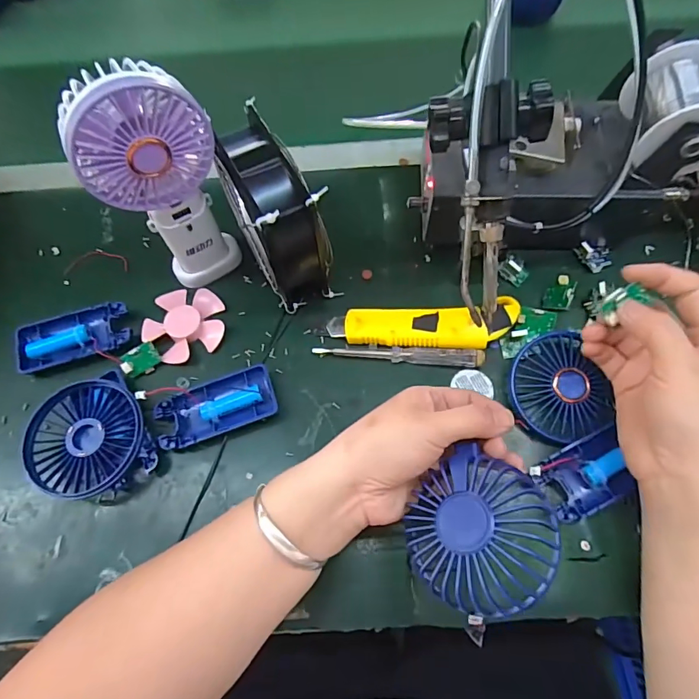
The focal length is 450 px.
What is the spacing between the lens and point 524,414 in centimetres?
34.7

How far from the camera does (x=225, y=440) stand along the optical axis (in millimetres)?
356

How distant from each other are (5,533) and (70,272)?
0.231 meters

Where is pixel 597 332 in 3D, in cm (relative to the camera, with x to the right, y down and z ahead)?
(16.8, -1.2, 30.4)

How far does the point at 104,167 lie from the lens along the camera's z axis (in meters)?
0.283

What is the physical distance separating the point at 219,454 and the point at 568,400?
0.900 feet

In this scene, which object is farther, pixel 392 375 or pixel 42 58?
pixel 42 58

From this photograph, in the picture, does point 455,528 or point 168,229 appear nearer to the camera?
point 455,528

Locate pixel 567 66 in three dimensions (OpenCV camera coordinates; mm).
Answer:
(278, -361, 572)

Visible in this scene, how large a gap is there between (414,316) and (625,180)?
7.40 inches

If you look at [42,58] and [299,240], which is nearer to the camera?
[299,240]

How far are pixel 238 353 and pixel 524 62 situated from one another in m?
0.543

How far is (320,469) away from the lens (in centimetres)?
26.8

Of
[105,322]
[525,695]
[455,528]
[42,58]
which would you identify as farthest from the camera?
[42,58]

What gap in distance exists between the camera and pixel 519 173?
359 mm

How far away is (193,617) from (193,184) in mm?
285

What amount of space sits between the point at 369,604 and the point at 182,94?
35.7 centimetres

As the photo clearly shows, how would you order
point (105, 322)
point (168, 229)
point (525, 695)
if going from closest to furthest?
point (168, 229) < point (105, 322) < point (525, 695)

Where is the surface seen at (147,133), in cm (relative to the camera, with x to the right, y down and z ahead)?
(-12.5, -13.4, 27.8)

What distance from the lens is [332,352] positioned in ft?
1.247

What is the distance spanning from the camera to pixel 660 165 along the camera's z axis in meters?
0.329

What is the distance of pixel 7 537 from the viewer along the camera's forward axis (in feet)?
1.085

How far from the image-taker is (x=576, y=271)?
39.9 cm
